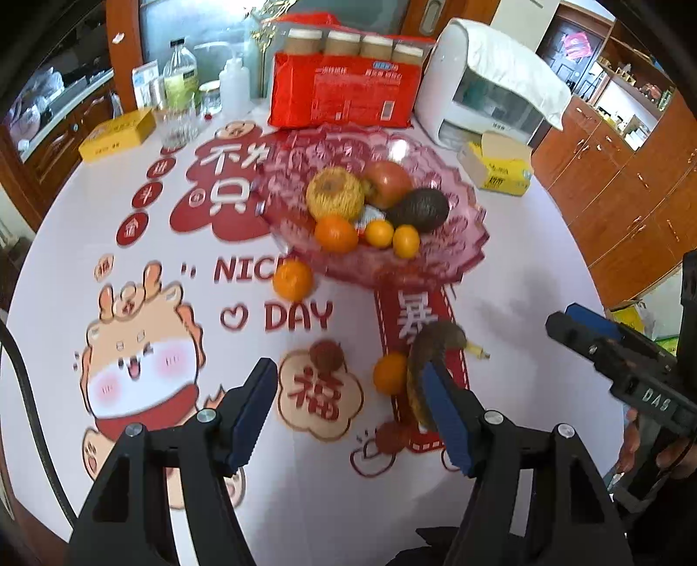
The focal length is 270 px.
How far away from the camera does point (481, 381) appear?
10.64 inches

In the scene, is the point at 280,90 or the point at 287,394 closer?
the point at 287,394

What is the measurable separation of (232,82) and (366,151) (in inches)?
12.27

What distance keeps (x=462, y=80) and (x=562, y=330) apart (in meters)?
0.46

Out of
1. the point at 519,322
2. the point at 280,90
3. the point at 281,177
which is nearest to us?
the point at 281,177

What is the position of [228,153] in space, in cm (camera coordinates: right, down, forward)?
(-19.5, -23.6, 36.7)

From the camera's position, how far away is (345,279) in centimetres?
21.8

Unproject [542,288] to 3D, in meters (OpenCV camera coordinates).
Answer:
(0.321, -0.012, 0.356)

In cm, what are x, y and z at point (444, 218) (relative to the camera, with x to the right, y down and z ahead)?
(11.7, -9.2, 29.6)

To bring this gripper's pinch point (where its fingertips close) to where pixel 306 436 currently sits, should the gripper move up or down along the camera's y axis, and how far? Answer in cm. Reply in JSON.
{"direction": "down", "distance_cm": 9.4}

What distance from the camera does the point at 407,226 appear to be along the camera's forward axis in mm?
289

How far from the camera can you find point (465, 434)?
68mm

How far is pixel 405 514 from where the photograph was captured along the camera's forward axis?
0.635ft

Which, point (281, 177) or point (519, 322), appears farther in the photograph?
point (519, 322)

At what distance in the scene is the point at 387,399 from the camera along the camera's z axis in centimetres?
24.7

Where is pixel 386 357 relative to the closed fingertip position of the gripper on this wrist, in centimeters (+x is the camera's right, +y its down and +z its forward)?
(3.6, 2.1, 10.5)

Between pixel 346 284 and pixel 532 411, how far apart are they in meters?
0.29

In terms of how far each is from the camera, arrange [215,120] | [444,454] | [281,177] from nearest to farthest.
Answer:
[444,454]
[281,177]
[215,120]

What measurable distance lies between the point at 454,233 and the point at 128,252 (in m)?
0.42

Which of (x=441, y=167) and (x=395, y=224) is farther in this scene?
(x=441, y=167)

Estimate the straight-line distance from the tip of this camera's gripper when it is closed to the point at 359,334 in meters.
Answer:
0.14

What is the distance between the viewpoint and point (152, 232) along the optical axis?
0.28m

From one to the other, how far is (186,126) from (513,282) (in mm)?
620

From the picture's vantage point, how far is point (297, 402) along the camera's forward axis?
0.758 feet

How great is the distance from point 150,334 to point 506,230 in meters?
0.54

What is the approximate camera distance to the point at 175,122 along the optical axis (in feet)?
1.10

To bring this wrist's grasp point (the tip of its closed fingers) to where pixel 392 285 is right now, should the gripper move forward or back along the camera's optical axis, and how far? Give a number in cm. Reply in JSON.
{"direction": "forward", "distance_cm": 9.1}
